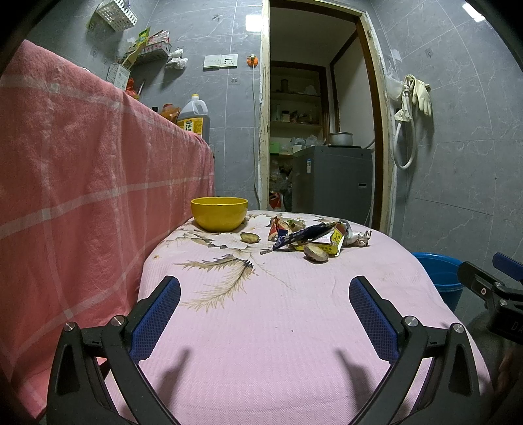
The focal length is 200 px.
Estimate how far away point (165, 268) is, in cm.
23.3
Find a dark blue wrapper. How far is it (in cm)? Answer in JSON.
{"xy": [302, 233], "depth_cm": 30.7}
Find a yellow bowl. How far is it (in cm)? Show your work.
Pixel: (219, 212)
Edge pixels: (192, 214), (246, 214)
Apparent size = 246 - 192 = 54 px
Real size ≈ 12.1 cm
Depth = focal length · real size / apparent size = 200 · 12.1 / 54 = 44.8 cm
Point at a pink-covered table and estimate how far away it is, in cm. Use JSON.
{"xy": [278, 327], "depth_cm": 15.0}
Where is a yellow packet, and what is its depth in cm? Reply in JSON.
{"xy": [334, 242], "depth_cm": 29.2}
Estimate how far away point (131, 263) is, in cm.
23.7
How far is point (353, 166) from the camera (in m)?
1.275
